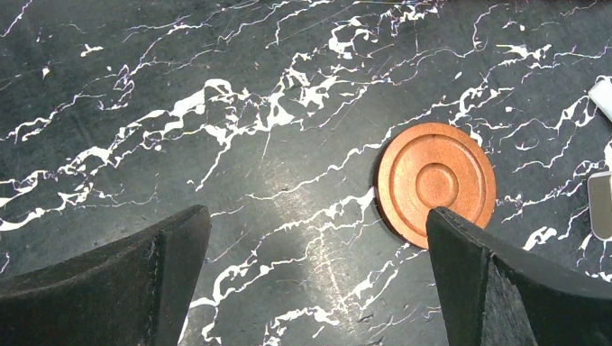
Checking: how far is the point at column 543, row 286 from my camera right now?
Around 6.9 centimetres.
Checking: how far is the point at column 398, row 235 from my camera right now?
Around 31.9 centimetres.
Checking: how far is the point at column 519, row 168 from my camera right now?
Around 35.0 centimetres.
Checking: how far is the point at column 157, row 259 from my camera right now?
Around 10.9 centimetres.
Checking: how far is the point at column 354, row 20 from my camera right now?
Around 34.7 centimetres.
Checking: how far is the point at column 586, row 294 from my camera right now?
Around 6.0 centimetres.
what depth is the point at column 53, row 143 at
Around 29.5 centimetres.
